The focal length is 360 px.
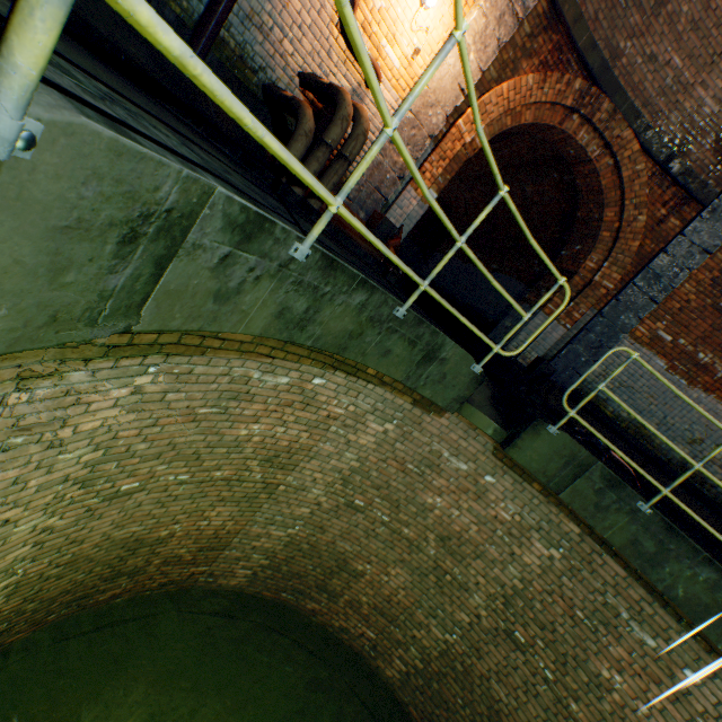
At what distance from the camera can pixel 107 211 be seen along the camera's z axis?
98 cm

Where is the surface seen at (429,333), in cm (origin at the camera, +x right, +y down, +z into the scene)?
(69, -28, 366)

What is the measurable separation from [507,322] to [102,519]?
798 cm

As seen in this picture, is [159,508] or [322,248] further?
[159,508]

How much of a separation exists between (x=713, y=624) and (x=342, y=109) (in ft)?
23.6

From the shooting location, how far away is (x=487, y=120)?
5992 mm

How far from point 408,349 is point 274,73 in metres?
3.90

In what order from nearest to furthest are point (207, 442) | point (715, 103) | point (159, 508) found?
point (207, 442) → point (159, 508) → point (715, 103)

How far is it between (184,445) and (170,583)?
9.73 ft

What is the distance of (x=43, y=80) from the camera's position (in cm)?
80

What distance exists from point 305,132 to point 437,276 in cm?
1246

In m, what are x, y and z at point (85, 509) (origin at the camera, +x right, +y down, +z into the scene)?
(-2.24, 1.21, 2.94)

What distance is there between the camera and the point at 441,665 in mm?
5727

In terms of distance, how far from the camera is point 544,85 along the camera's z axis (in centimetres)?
595

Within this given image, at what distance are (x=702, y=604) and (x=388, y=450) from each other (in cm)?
398

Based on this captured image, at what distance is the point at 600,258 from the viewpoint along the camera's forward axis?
7.23 meters

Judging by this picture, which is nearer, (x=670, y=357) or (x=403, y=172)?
(x=403, y=172)

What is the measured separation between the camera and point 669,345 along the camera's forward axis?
23.5 feet

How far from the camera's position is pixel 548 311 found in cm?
761

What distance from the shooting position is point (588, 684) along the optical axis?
15.8ft

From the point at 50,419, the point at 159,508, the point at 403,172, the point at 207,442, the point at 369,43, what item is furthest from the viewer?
the point at 403,172

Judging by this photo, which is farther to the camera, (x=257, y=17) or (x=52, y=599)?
(x=257, y=17)

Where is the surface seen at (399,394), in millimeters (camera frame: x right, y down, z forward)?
(483, 413, 4484)
